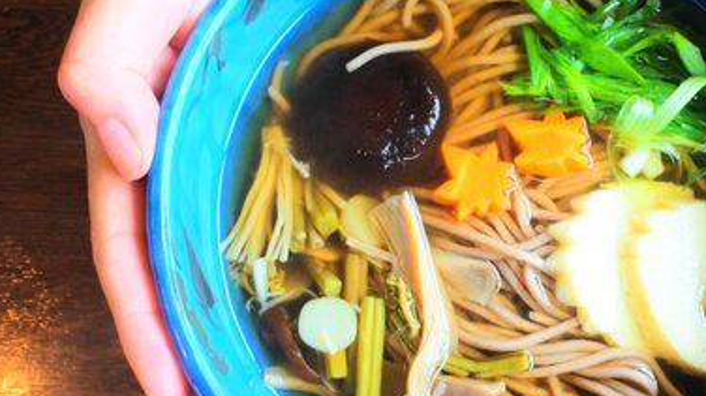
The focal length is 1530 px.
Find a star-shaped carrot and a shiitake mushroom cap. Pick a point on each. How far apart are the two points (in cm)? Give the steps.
Star-shaped carrot: at (551, 145), depth: about 44.7 cm
Shiitake mushroom cap: at (370, 119), depth: about 44.0 cm
Gap in the image plane: about 5.3 cm
Depth gap = 44.7 - 44.0 = 0.7 cm
Total distance = sqrt(gap in the image plane^2 + depth gap^2) = sqrt(5.3^2 + 0.7^2) = 5.3 cm
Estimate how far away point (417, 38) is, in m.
0.462
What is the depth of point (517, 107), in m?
0.453
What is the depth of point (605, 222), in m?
0.444
